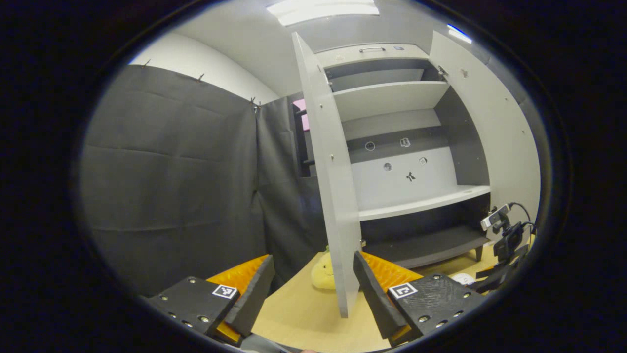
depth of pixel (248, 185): 44.3 in
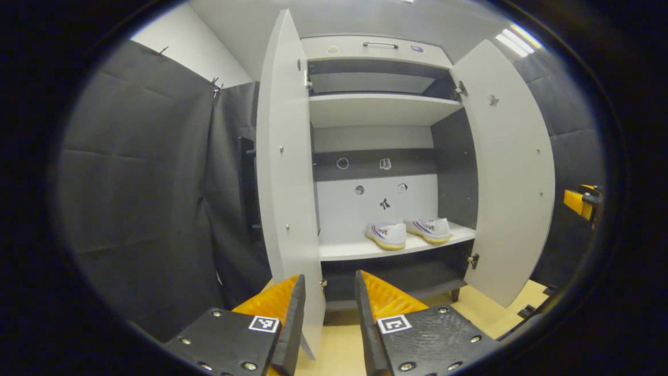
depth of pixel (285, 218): 8.6 in
